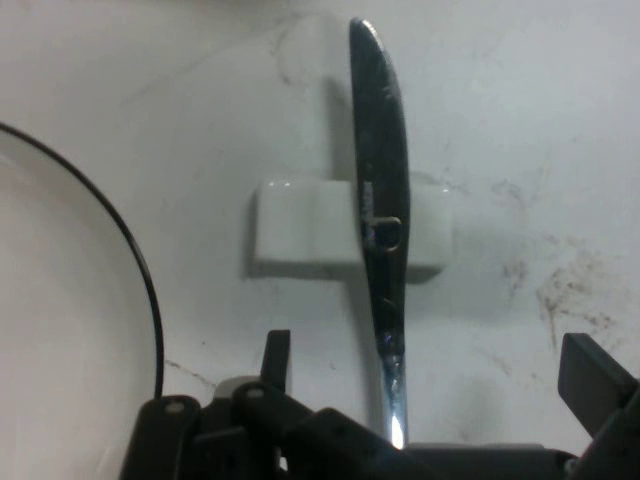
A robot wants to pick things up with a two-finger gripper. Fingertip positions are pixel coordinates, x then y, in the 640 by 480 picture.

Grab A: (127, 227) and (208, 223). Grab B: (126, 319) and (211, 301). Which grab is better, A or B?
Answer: B

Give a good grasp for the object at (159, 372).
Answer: [[139, 329], [211, 300]]

